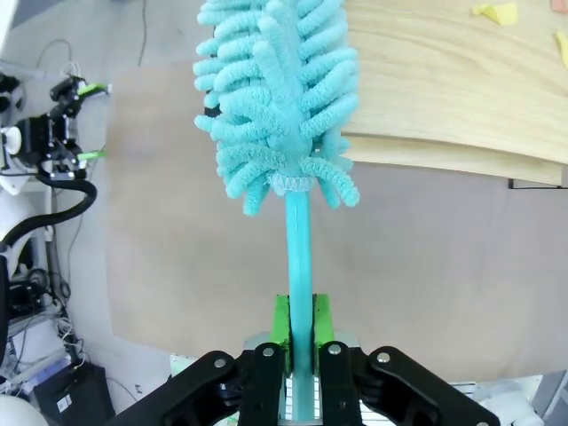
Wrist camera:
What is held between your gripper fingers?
The handle of a duster
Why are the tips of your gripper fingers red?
They aren't red; they're green
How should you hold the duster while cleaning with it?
Firmly by its handle, keeping the fluffy head free
How far does the camera sit from the spot at <38, 317>? Answer in a sentence.
The picture puts the spot at <38, 317> at a depth of 159.0 cm.
Determine whether the teal duster at pixel <280, 98> is positioned at a distance of less than 5 cm from the camera. True or false?
False
Distance from the spot at <328, 276> to the teal duster at pixel <280, 98>? Answer in a sentence.
The distance of the teal duster at pixel <280, 98> from the spot at <328, 276> is about 47.9 cm.
